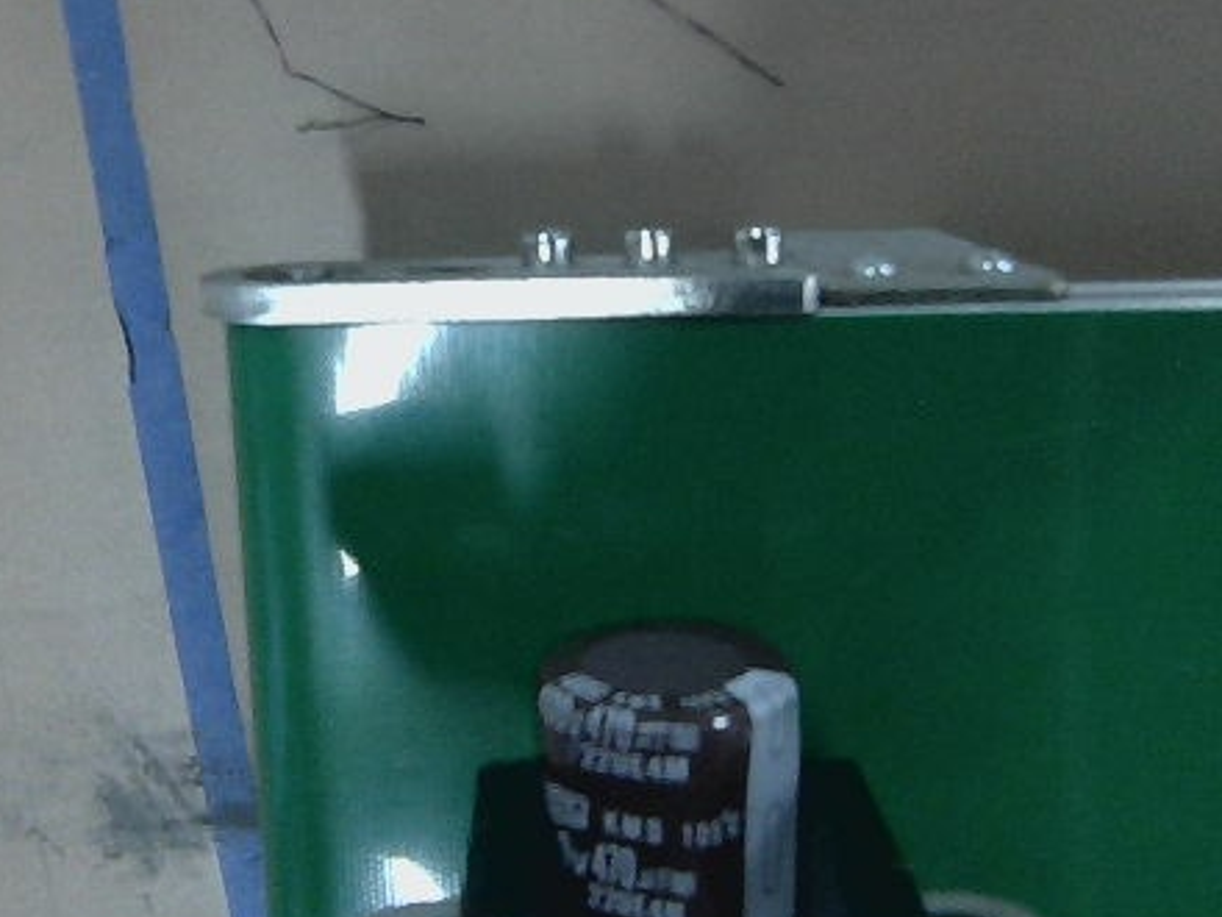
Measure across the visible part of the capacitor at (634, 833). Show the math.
True size ≈ 2.8 cm
Opposite edges: (548, 833), (795, 833)
Apparent size = 795 - 548 = 247 px
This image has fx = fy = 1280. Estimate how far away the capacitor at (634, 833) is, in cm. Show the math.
Distance from the camera = focal length · true size / apparent size = 1280 · 2.8 / 247 = 14.5 cm
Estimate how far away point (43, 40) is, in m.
0.233
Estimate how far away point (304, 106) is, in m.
0.234
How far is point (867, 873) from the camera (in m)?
0.129
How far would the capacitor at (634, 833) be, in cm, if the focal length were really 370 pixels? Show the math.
Distance from the camera = focal length · true size / apparent size = 370 · 2.8 / 247 = 4.2 cm
